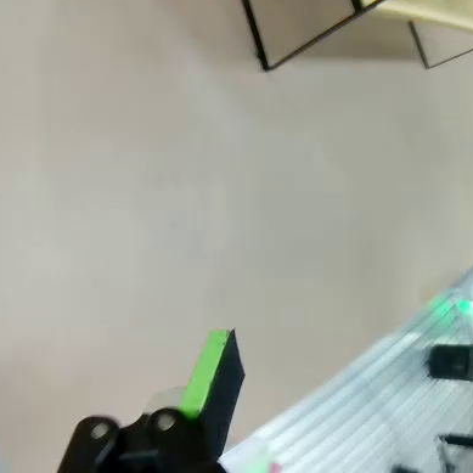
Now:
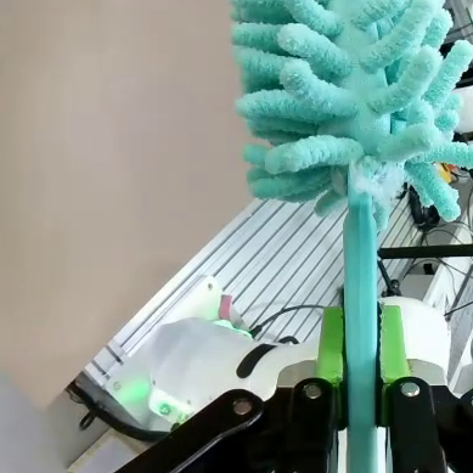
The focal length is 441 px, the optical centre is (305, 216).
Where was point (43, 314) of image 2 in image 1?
hidden
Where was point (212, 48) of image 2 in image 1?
[317, 208]
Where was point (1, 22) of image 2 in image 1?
[96, 131]
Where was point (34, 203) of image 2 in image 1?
[94, 343]
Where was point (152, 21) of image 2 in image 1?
[260, 168]
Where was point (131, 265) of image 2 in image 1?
hidden
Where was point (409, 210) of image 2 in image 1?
out of view
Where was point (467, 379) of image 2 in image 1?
out of view
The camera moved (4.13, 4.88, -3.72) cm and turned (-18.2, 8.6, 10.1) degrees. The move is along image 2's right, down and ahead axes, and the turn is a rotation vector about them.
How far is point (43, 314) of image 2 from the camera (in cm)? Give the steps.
Match in image 1: hidden, so can't triangulate
Estimated depth ≈ 36.4 cm
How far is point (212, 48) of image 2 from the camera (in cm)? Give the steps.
Match in image 1: (317, 208)
Lens distortion: too large to triangulate
Estimated depth ≈ 53.5 cm
